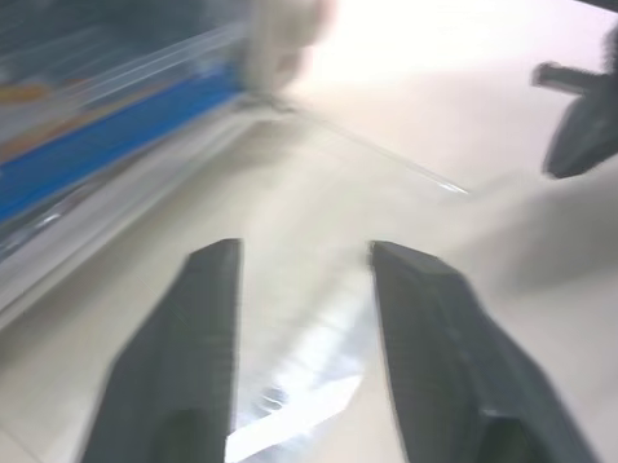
<question>For this image, determine the depth of point (491, 202).</question>
<answer>12.6 inches</answer>
<question>Is point (201, 289) less than 2 inches from the camera?</question>
<answer>No</answer>
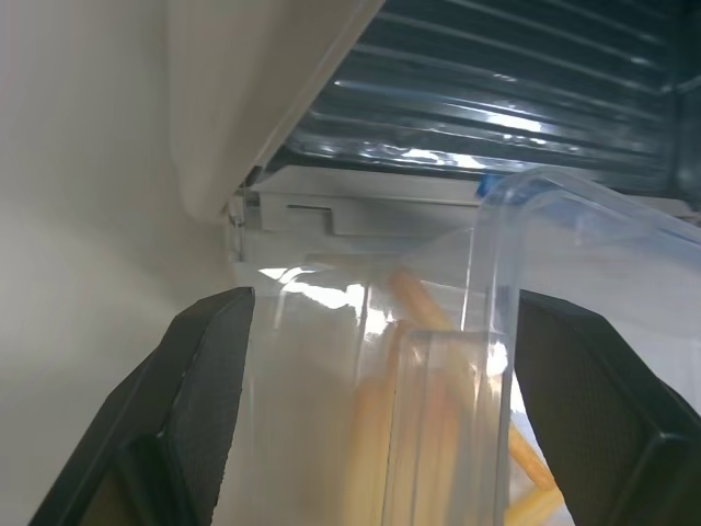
<question>For this image, determine the depth of point (230, 401).</question>
<answer>3.3 inches</answer>
<question>Is point (415, 173) less than 9 inches from the camera?</question>
<answer>Yes</answer>
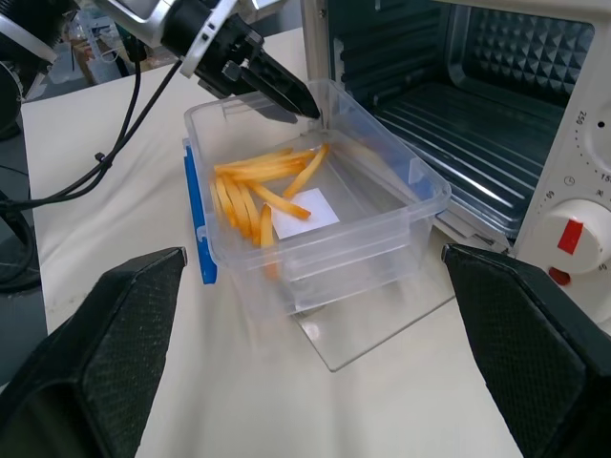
<question>For this image, determine the depth of point (476, 139).</question>
<answer>13.8 inches</answer>
<question>Is point (312, 99) less than 5 inches from the camera?</question>
<answer>No</answer>
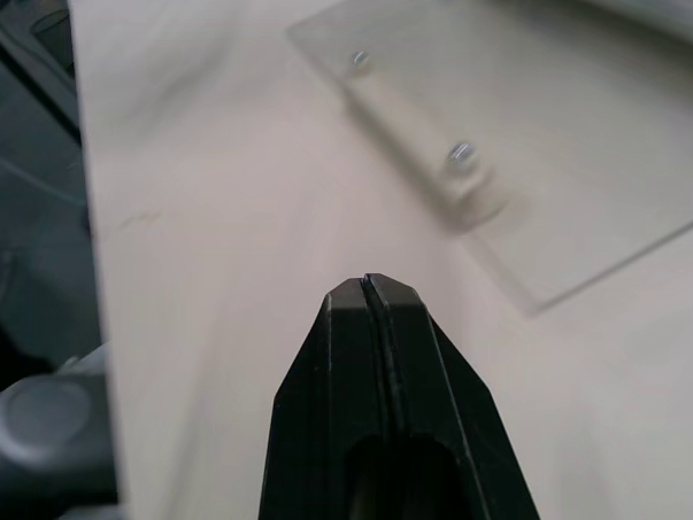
<question>For this image, determine the depth of point (431, 164).</question>
<answer>7.8 inches</answer>
<question>Is point (189, 419) less than 10 inches from the camera?</question>
<answer>Yes</answer>
